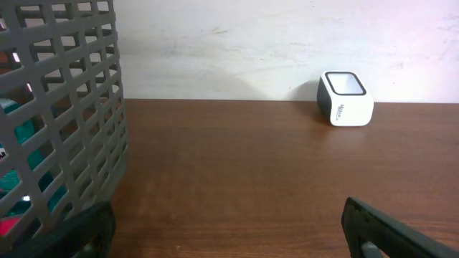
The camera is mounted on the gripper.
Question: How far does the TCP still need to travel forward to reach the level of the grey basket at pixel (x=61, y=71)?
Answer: 12.1 cm

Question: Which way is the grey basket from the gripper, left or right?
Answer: left

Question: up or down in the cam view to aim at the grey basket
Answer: up

